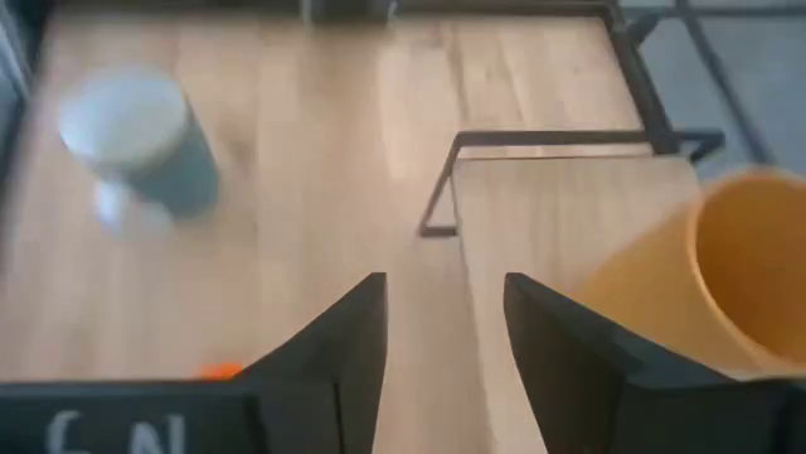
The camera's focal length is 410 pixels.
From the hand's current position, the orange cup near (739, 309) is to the right.
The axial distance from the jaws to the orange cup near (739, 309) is 7.8 cm.
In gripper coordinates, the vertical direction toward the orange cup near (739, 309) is down.
